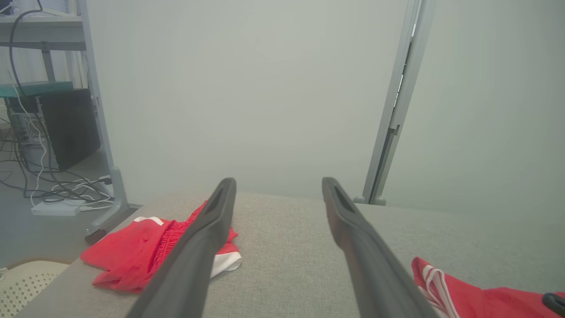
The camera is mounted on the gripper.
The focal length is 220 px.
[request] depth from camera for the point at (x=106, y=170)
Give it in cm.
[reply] 127.5 centimetres
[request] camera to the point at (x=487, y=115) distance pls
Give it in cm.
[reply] 62.9 centimetres
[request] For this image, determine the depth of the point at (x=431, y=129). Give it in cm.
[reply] 66.1 centimetres
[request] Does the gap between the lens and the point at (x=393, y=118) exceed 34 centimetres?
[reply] yes
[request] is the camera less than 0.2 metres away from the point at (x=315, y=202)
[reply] no
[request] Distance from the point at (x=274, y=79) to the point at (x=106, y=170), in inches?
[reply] 49.2 inches
